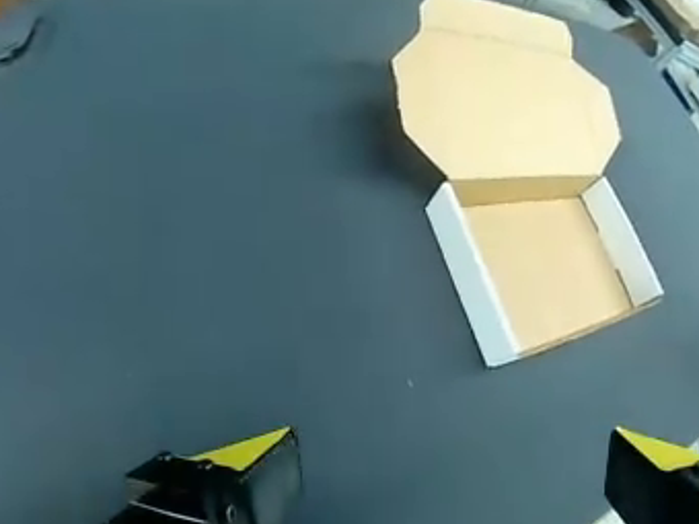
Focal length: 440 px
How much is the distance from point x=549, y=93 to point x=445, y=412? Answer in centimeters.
31.2

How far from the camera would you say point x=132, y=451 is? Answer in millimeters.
230

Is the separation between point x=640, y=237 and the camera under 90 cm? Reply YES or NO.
YES

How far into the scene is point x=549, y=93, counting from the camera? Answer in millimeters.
367

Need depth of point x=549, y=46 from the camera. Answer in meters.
0.374

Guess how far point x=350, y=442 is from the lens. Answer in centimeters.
26.4

